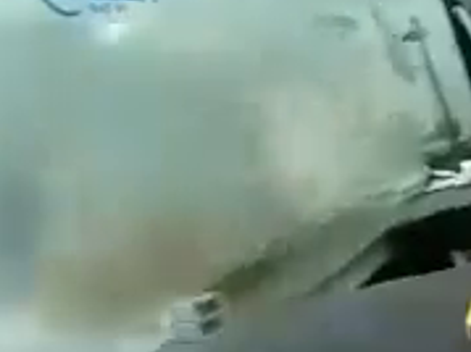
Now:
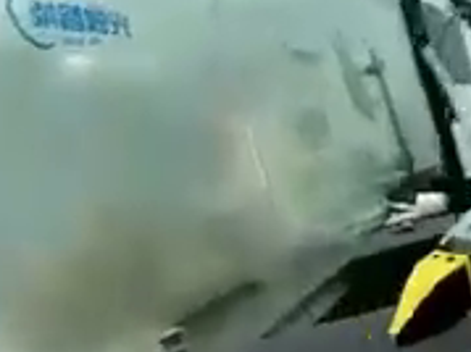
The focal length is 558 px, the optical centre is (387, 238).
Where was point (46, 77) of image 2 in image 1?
[73, 45]
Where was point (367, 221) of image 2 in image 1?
[408, 188]
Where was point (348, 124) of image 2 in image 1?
[388, 90]
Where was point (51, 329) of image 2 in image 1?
[85, 297]
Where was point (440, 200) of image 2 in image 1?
out of view
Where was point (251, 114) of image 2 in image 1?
[287, 81]
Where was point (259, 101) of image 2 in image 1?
[295, 68]
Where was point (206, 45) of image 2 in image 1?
[239, 14]
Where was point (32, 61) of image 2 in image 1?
[60, 30]
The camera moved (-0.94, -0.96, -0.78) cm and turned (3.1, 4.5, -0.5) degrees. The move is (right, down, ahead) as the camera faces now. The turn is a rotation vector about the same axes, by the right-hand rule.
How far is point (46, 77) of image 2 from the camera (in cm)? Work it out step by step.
Match in image 1: (73, 45)
Lens distortion: too large to triangulate
Depth by eye ≈ 61.0 cm
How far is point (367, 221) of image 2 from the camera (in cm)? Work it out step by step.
Match in image 1: (408, 188)
Lens distortion: small
Corrected for the turn = (408, 188) rotated by (-3.1, -4.5, 0.5) degrees = (364, 218)
Parallax in x = 364 - 367 = -3 px, too small to triangulate
Depth by eye ≈ 183.2 cm
